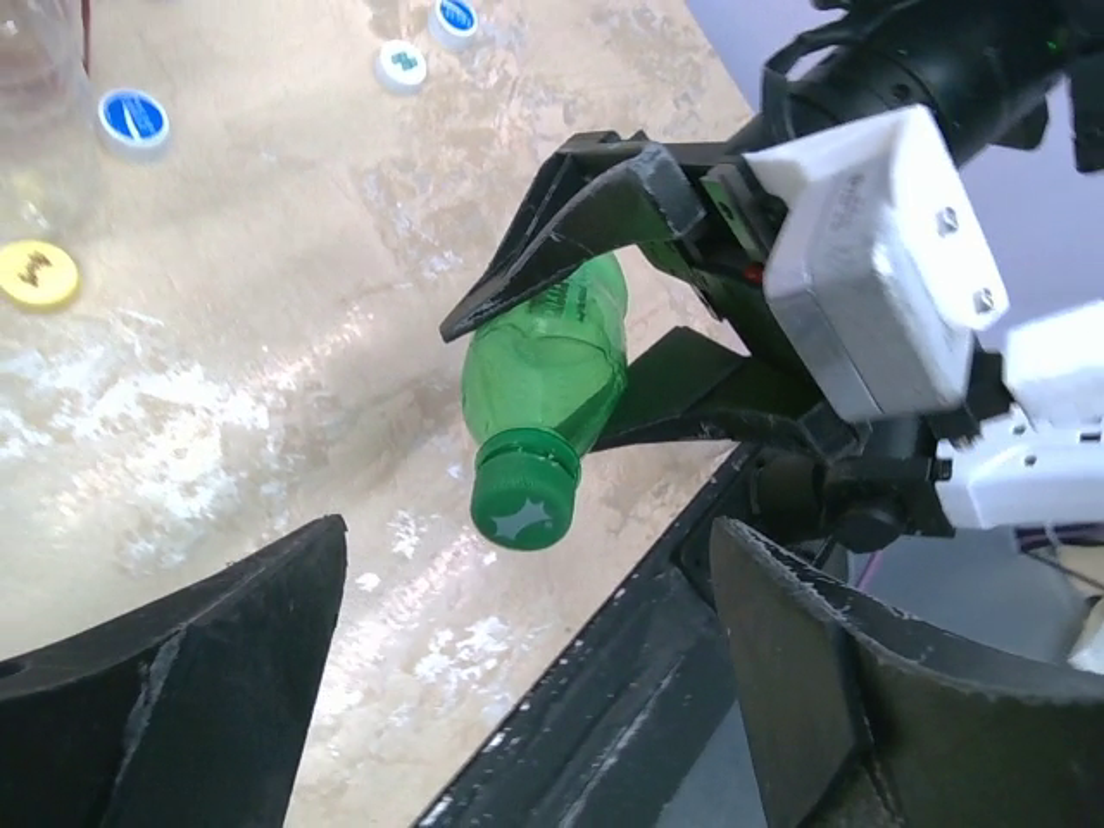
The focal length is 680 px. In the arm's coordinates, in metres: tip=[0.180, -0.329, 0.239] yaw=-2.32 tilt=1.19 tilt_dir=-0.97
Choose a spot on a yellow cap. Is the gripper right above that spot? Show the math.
Yellow cap: pixel (40, 276)
Where the gripper would land: (325, 581)
Error right in the picture ≈ -0.136 m
Error up in the picture ≈ 0.126 m
Picture right, in the arm's axes = (cos(yaw), sin(yaw)) = (cos(-2.32), sin(-2.32)) = (-0.681, -0.732)
Picture up, in the arm's axes = (-sin(yaw), cos(yaw)) = (0.732, -0.681)
Move = error right × picture right + error up × picture up = -0.136 × (-0.681, -0.732) + 0.126 × (0.732, -0.681) = (0.185, 0.014) m
Goal = tip + move = (0.180, -0.329) + (0.185, 0.014) = (0.365, -0.315) m
Distance to move = √(0.185² + 0.014²) = 0.186 m
Lined up (within 0.02 m)? 0.186 ≥ 0.02, so no
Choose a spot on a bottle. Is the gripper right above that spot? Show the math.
Bottle: pixel (545, 371)
Where the gripper would land: (325, 581)
Error right in the picture ≈ 0.030 m
Error up in the picture ≈ 0.059 m
Picture right, in the arm's axes = (cos(yaw), sin(yaw)) = (cos(-2.32), sin(-2.32)) = (-0.681, -0.732)
Picture up, in the arm's axes = (-sin(yaw), cos(yaw)) = (0.732, -0.681)
Move = error right × picture right + error up × picture up = 0.030 × (-0.681, -0.732) + 0.059 × (0.732, -0.681) = (0.023, -0.062) m
Goal = tip + move = (0.180, -0.329) + (0.023, -0.062) = (0.203, -0.391) m
Distance to move = √(0.023² + (-0.062)²) = 0.066 m
Lined up (within 0.02 m)? 0.066 ≥ 0.02, so no
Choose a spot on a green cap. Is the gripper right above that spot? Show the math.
Green cap: pixel (526, 466)
Where the gripper would land: (325, 581)
Error right in the picture ≈ 0.018 m
Error up in the picture ≈ 0.023 m
Picture right, in the arm's axes = (cos(yaw), sin(yaw)) = (cos(-2.32), sin(-2.32)) = (-0.681, -0.732)
Picture up, in the arm's axes = (-sin(yaw), cos(yaw)) = (0.732, -0.681)
Move = error right × picture right + error up × picture up = 0.018 × (-0.681, -0.732) + 0.023 × (0.732, -0.681) = (0.005, -0.029) m
Goal = tip + move = (0.180, -0.329) + (0.005, -0.029) = (0.185, -0.358) m
Distance to move = √(0.005² + (-0.029)²) = 0.029 m
Lined up (within 0.02 m)? 0.029 ≥ 0.02, so no
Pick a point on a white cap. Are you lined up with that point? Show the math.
White cap: pixel (401, 61)
Where the gripper would land: (325, 581)
Error right in the picture ≈ 0.011 m
Error up in the picture ≈ 0.313 m
Picture right, in the arm's axes = (cos(yaw), sin(yaw)) = (cos(-2.32), sin(-2.32)) = (-0.681, -0.732)
Picture up, in the arm's axes = (-sin(yaw), cos(yaw)) = (0.732, -0.681)
Move = error right × picture right + error up × picture up = 0.011 × (-0.681, -0.732) + 0.313 × (0.732, -0.681) = (0.222, -0.221) m
Goal = tip + move = (0.180, -0.329) + (0.222, -0.221) = (0.402, -0.550) m
Distance to move = √(0.222² + (-0.221)²) = 0.313 m
Lined up (within 0.02 m)? 0.313 ≥ 0.02, so no
